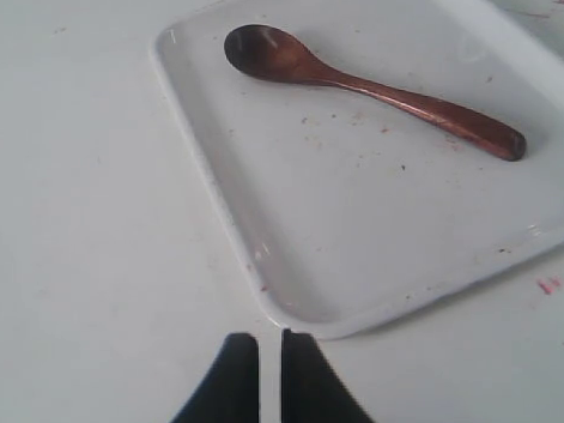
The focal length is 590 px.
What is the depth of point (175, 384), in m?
0.31
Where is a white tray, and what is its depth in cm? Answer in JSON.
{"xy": [382, 258], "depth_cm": 34.0}
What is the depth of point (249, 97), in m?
0.44
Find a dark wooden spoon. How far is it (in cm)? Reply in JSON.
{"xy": [370, 90], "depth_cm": 41.7}
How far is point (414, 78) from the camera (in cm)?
43.0
